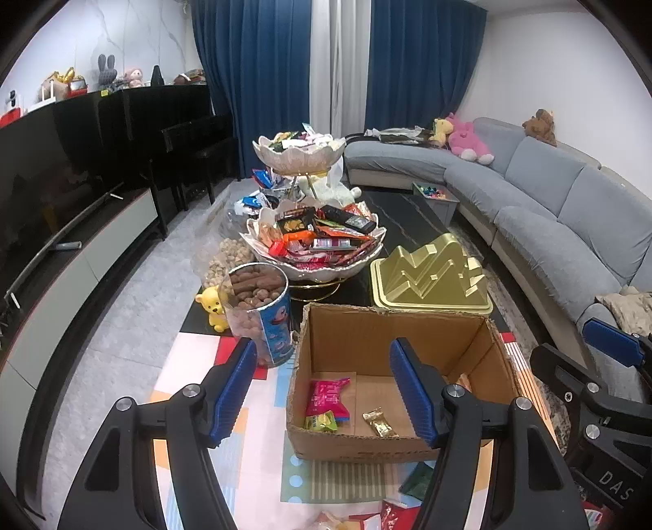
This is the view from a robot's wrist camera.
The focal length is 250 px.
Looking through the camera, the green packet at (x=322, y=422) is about 27.1cm away.
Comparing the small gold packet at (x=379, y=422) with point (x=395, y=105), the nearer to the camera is the small gold packet at (x=379, y=422).
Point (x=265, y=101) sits 192.7cm from the camera.
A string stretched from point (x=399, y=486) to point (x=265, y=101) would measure 266.6cm.
